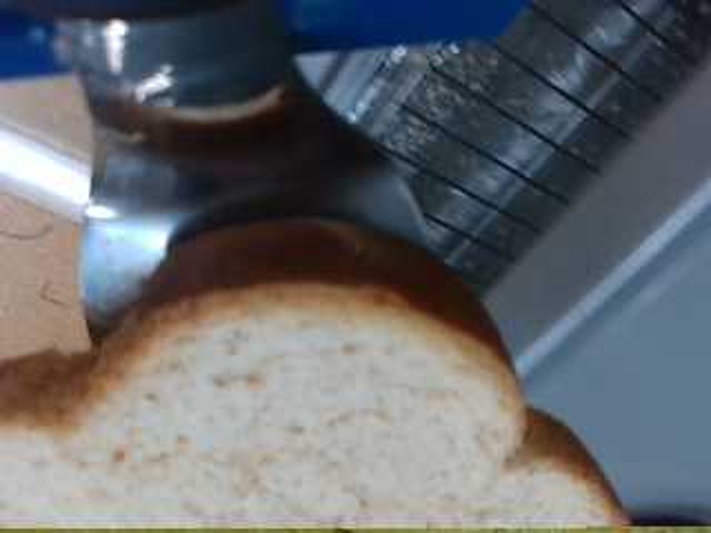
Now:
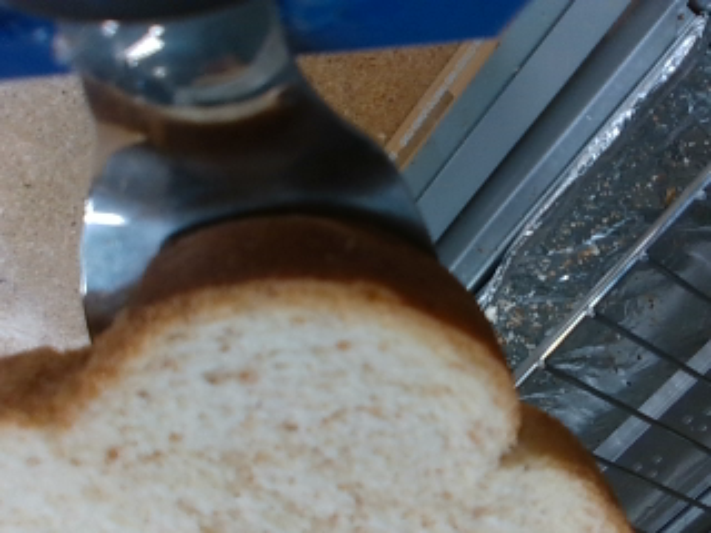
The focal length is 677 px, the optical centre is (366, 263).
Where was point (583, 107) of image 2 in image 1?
out of view
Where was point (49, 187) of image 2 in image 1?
out of view
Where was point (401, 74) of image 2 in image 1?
out of view
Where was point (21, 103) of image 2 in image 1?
out of view
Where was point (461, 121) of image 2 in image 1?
out of view
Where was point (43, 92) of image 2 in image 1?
out of view
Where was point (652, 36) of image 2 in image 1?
out of view
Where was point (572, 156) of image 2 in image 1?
out of view
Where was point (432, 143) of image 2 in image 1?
out of view
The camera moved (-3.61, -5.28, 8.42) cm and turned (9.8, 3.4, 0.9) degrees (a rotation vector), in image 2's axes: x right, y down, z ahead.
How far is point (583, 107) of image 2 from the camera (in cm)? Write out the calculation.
In image 1: out of view, so can't triangulate
Estimated depth ≈ 19.2 cm
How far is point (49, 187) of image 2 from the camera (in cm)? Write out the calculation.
In image 1: out of view, so can't triangulate
Estimated depth ≈ 26.0 cm
